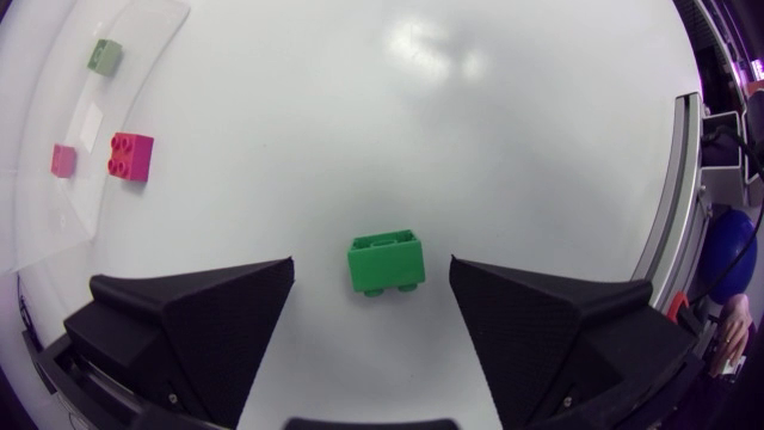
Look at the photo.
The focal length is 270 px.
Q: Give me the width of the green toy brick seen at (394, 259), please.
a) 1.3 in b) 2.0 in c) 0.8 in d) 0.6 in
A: a
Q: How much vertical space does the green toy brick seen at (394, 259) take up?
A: 0.9 in
